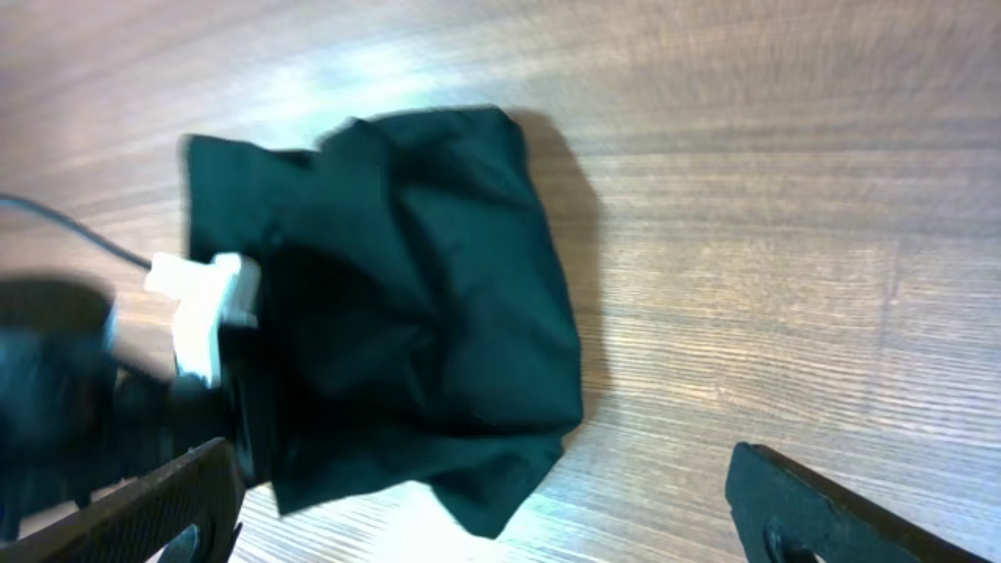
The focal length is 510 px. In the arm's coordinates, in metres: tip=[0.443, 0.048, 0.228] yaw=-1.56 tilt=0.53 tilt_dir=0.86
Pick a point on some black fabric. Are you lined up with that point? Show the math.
Black fabric: pixel (418, 333)
Spot straight below the gripper: (654, 306)
Error right in the image ≈ -0.143 m
Error up in the image ≈ -0.021 m
Image right, in the arm's axes = (cos(yaw), sin(yaw)) = (cos(-1.56), sin(-1.56)) = (0.011, -1.000)
Image up, in the arm's axes = (-sin(yaw), cos(yaw)) = (1.000, 0.011)
Move = error right × image right + error up × image up = -0.143 × (0.011, -1.000) + (-0.021) × (1.000, 0.011) = (-0.023, 0.143) m
New position = tip + move = (0.443, 0.048) + (-0.023, 0.143) = (0.420, 0.191) m
Distance to move = √((-0.023)² + 0.143²) = 0.145 m
Lined up (within 0.02 m)? 0.145 ≥ 0.02, so no
